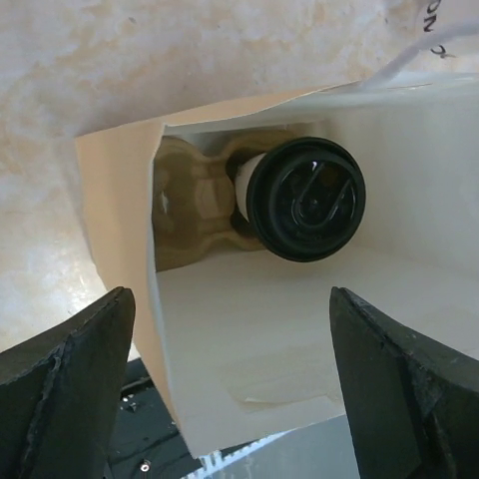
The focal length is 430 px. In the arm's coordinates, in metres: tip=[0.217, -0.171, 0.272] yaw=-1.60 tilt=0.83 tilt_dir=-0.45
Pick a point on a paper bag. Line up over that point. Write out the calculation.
Paper bag: at (471, 145)
Going straight down, the gripper lands at: (111, 226)
Offset right in the picture: about 0.188 m
Offset up in the picture: about 0.063 m
Picture right, in the arm's axes = (cos(yaw), sin(yaw)) = (cos(-1.60), sin(-1.60)) = (-0.029, -1.000)
Picture up, in the arm's axes = (-sin(yaw), cos(yaw)) = (1.000, -0.029)
Move = offset right * picture right + offset up * picture up = 0.188 * (-0.029, -1.000) + 0.063 * (1.000, -0.029) = (0.058, -0.190) m
New position = tip + move = (0.217, -0.171) + (0.058, -0.190) = (0.275, -0.361) m
Length of the move = sqrt(0.058^2 + (-0.190)^2) = 0.199 m
Lined up before moving (within 0.02 m)? 0.199 >= 0.02, so no
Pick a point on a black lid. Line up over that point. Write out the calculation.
Black lid: at (306, 180)
Going straight down, the gripper lands at: (111, 226)
Offset right in the picture: about 0.108 m
Offset up in the picture: about 0.040 m
Picture right, in the arm's axes = (cos(yaw), sin(yaw)) = (cos(-1.60), sin(-1.60)) = (-0.029, -1.000)
Picture up, in the arm's axes = (-sin(yaw), cos(yaw)) = (1.000, -0.029)
Move = offset right * picture right + offset up * picture up = 0.108 * (-0.029, -1.000) + 0.040 * (1.000, -0.029) = (0.037, -0.109) m
New position = tip + move = (0.217, -0.171) + (0.037, -0.109) = (0.254, -0.280) m
Length of the move = sqrt(0.037^2 + (-0.109)^2) = 0.115 m
Lined up before moving (within 0.02 m)? 0.115 >= 0.02, so no
